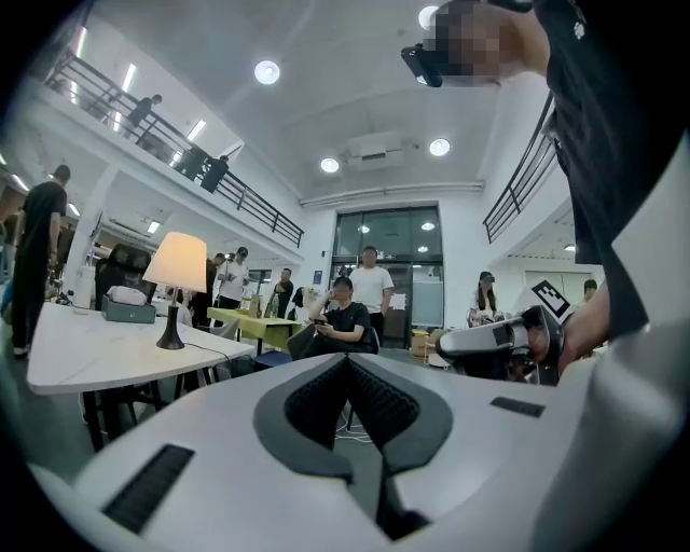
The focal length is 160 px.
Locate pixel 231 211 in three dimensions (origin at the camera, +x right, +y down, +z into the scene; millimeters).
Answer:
(-2438, -1400, 2965)

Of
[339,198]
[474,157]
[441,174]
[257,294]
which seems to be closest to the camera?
[257,294]

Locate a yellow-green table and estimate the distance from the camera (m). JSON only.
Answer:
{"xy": [250, 319], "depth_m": 1.549}

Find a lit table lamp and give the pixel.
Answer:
(176, 262)

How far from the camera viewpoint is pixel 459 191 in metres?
4.102

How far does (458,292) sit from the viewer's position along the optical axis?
379.6 centimetres

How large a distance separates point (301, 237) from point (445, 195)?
5.052 m

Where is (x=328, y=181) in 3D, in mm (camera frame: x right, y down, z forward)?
(-576, -3350, 5246)

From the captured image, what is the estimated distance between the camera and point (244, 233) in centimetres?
341.8

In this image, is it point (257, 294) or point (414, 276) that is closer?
point (257, 294)

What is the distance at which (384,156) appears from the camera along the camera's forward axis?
3.438 metres

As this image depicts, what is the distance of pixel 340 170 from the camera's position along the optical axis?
458.2 cm

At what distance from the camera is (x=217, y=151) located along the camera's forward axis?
3.400m

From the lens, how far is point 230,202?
3.119 metres

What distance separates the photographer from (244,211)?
3.487 meters

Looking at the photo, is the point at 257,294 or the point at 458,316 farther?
the point at 458,316

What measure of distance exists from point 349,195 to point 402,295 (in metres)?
3.573

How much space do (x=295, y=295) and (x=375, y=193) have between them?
4119mm

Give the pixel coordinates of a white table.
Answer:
(97, 361)

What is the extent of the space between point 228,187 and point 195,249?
4.036 metres
